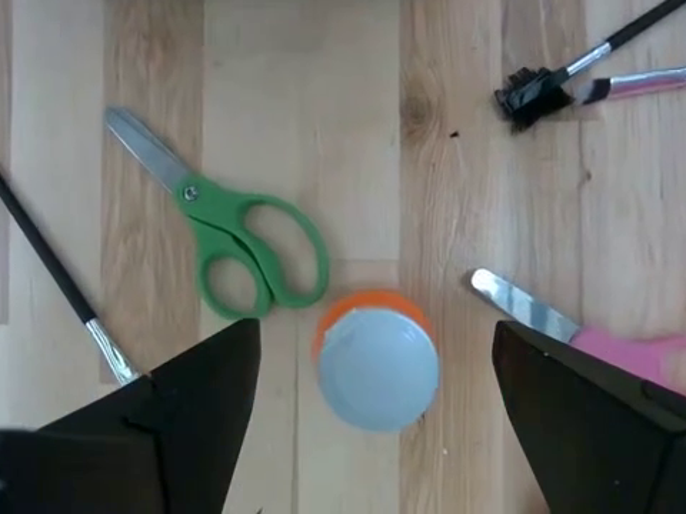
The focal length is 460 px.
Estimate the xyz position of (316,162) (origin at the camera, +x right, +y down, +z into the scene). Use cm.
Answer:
(-1.2, -4.2, 20.4)

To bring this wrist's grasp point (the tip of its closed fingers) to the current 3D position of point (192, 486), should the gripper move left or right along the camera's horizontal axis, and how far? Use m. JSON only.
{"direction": "left", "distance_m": 0.031}

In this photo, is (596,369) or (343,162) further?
(343,162)

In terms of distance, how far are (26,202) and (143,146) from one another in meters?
0.062

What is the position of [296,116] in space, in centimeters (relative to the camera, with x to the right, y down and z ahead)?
(-2.1, -6.2, 20.5)

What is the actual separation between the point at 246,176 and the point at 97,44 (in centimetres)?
9.4

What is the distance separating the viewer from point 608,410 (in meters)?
0.069

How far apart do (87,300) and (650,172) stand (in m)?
0.252

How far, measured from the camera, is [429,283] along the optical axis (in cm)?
20.0

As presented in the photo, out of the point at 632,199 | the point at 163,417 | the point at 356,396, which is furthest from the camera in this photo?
the point at 632,199

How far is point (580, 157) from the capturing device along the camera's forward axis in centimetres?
19.8

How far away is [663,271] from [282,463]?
181mm

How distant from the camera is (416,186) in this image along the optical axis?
0.201 m

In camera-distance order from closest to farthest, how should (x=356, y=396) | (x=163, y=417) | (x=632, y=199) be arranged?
(x=163, y=417), (x=356, y=396), (x=632, y=199)

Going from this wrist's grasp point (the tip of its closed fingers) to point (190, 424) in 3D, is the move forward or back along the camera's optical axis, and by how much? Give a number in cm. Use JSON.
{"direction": "back", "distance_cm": 4.1}

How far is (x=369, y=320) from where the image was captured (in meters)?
0.103

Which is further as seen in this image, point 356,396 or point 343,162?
point 343,162

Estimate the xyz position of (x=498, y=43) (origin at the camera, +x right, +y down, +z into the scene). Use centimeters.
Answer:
(6.7, -9.2, 20.1)

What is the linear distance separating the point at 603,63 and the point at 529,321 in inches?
4.51

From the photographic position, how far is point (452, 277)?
0.654 ft

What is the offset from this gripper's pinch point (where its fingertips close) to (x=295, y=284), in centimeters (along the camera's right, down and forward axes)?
(-2.9, -0.7, 9.3)

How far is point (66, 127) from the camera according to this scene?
0.210 meters

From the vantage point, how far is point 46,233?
209 millimetres

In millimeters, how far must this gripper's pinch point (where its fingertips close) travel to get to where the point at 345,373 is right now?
13

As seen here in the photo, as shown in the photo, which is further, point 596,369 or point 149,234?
point 149,234

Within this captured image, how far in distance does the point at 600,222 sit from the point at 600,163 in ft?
0.082

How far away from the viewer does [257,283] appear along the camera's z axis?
0.655 ft
